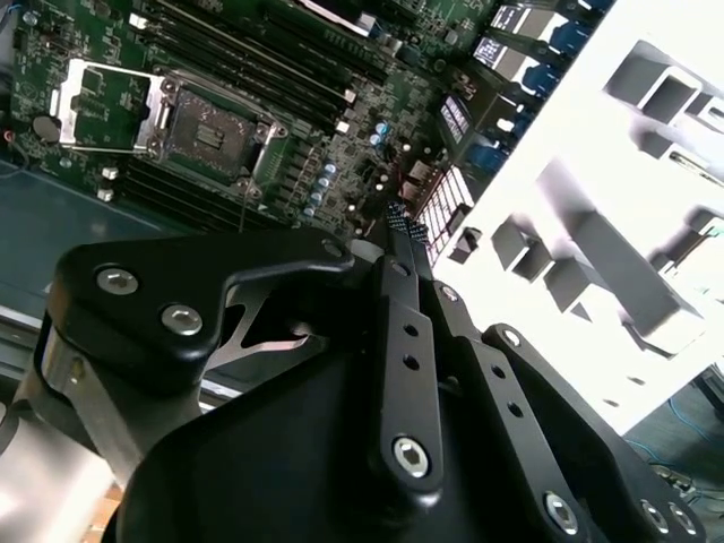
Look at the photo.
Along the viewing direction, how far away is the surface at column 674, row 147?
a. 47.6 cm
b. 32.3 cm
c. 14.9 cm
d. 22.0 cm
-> b
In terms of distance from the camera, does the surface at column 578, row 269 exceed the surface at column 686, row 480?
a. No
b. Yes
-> a
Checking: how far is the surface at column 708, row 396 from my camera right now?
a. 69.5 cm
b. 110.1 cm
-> b
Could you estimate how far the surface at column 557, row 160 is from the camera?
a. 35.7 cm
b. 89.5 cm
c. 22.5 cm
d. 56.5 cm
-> a
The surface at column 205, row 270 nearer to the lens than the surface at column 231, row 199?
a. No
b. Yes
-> b
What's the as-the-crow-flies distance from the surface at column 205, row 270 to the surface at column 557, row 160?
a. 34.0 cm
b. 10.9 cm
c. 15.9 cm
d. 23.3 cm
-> a
